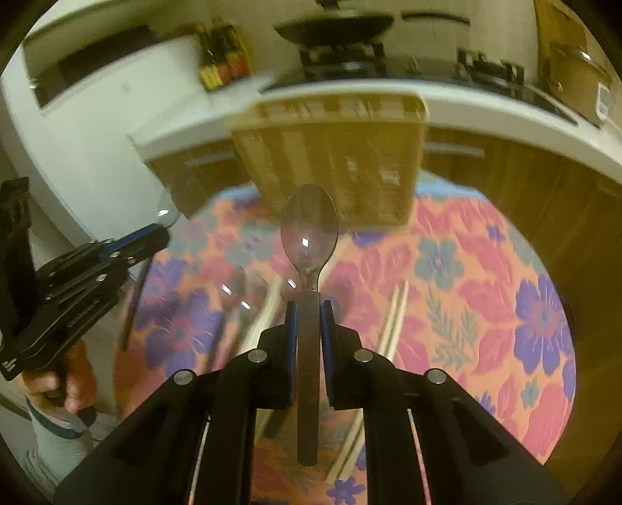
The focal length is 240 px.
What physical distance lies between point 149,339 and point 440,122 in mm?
501

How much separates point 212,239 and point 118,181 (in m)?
0.376

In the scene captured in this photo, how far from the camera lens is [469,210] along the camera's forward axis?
25.5cm

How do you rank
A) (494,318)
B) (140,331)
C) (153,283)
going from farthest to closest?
1. (153,283)
2. (140,331)
3. (494,318)

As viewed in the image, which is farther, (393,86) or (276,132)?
(393,86)

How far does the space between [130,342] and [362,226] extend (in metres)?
0.329

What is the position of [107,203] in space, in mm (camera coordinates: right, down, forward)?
(-470, -115, 396)

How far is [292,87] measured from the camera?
34.1 centimetres

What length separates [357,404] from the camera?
0.066 metres

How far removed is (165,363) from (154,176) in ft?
1.703

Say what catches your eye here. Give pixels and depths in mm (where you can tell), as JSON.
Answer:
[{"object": "floral desk", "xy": [485, 272], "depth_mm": 206}, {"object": "dark-handled spoon", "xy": [309, 229], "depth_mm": 131}, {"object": "light grey sleeve", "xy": [53, 446]}]

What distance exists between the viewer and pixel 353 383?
0.230ft

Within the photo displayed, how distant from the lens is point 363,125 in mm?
156

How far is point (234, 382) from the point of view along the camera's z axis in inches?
2.52

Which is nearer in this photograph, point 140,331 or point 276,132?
point 276,132

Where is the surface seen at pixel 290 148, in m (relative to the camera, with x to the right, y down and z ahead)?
(-0.017, -0.091, 0.193)

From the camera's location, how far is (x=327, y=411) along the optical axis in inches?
6.56

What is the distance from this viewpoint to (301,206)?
134 millimetres
